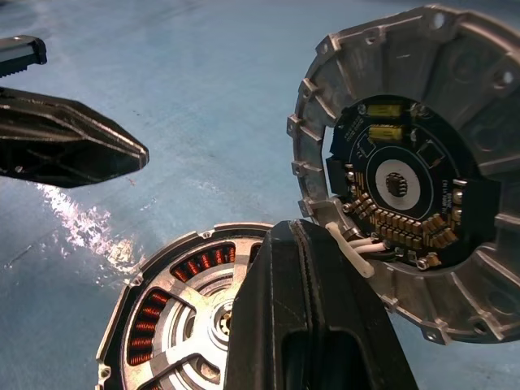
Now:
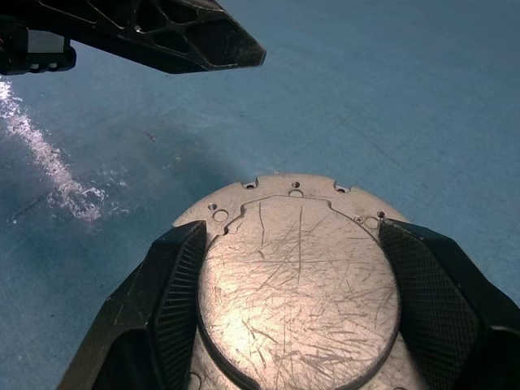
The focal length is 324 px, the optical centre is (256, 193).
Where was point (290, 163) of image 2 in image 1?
[253, 197]
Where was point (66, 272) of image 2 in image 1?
[54, 308]
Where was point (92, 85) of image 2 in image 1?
hidden
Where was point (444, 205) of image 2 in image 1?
hidden
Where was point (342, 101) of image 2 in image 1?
hidden
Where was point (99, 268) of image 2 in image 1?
[82, 303]
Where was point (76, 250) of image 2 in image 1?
[63, 288]
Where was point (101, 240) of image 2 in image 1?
[85, 277]
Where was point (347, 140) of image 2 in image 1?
hidden
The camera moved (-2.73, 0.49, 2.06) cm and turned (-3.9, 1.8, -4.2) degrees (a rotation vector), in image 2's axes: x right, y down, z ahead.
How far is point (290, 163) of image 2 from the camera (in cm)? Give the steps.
Match in image 1: (253, 197)
Lens distortion: small
Corrected for the turn = (253, 197) rotated by (3.9, -1.8, 4.2) degrees = (243, 174)
Disparity in x = 243 - 290 = -47 px
Pixels from centre = 243 - 256 = -13 px
Depth = (focal length × move right - pixels from centre × move ahead) / disparity = (324 × (-2.73) - (-13) × 2.06) / (-47) = (-884.52 - (-26.78)) / (-47) = -857.74 / (-47) = 18.2 cm
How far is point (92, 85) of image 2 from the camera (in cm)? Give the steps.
Match in image 1: hidden, so can't triangulate
Depth by eye ≈ 23.0 cm
